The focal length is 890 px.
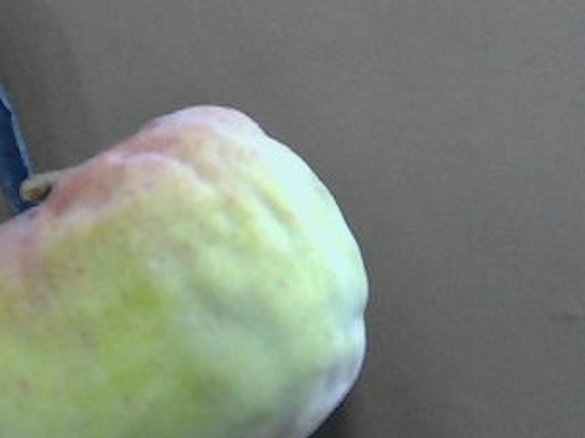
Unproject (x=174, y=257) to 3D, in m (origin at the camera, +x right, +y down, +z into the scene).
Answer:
(-0.019, 0.006, 0.140)

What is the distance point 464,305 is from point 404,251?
0.02 meters

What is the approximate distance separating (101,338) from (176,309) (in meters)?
0.01

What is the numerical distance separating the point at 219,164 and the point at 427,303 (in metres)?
0.08

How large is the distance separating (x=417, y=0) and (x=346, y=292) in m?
0.09

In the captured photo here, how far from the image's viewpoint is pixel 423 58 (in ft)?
0.70

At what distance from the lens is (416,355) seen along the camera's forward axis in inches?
8.15

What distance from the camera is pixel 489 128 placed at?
0.21 metres

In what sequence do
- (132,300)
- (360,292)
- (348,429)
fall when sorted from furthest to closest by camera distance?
(348,429) → (360,292) → (132,300)

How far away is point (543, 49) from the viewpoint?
213 millimetres

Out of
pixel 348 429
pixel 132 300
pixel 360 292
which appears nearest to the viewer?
pixel 132 300

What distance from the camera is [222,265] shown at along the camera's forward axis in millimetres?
141

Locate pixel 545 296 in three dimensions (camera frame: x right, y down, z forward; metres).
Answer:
(0.058, 0.018, 0.208)

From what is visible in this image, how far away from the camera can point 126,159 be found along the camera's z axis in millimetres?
147

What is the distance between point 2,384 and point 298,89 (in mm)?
102

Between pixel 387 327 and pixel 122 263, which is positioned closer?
pixel 122 263

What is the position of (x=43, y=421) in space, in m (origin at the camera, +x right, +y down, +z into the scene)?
(-0.040, 0.033, 0.143)

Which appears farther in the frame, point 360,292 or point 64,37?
point 64,37

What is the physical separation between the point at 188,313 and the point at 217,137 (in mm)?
32

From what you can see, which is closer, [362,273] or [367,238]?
[362,273]

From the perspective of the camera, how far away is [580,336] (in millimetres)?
207

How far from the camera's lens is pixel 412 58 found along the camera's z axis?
213 mm

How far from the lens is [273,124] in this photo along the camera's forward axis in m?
0.21
